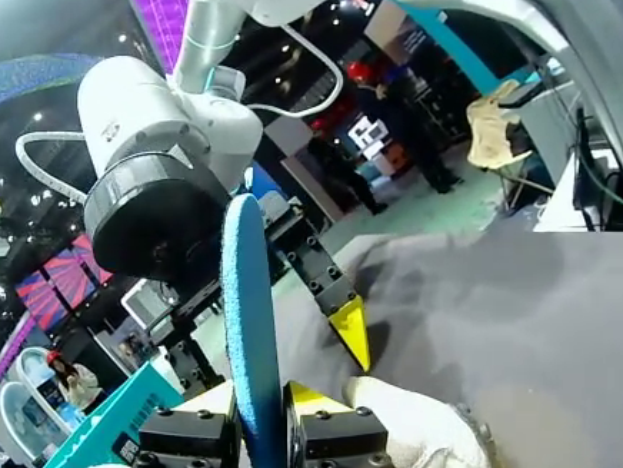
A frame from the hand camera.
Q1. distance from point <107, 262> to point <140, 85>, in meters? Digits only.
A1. 0.177

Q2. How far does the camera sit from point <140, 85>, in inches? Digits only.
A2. 8.4

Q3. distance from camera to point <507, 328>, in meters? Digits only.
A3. 0.206

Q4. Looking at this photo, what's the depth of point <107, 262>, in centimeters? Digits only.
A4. 12.8

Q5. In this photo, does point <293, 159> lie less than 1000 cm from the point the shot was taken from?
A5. Yes

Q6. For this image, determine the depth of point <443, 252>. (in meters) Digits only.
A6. 0.410

